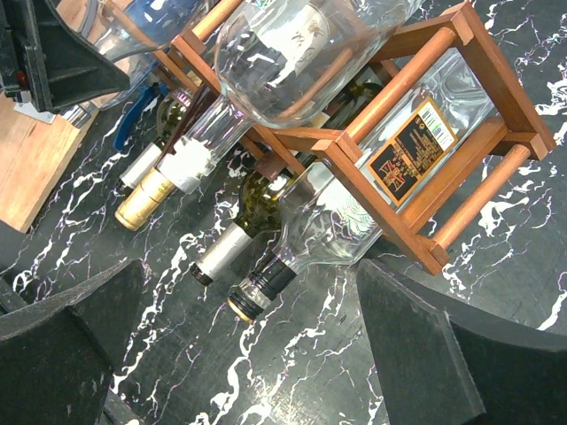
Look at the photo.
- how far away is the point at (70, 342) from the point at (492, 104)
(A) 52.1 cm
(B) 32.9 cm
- B
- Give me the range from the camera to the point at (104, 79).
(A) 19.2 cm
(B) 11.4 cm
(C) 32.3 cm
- C
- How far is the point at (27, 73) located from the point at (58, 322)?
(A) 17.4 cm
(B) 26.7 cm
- B
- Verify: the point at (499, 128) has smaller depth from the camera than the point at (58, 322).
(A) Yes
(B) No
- B
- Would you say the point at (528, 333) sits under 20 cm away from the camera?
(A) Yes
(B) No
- A
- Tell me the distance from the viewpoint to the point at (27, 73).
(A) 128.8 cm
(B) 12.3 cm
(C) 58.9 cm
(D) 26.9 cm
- D
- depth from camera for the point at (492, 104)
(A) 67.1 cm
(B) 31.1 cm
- B
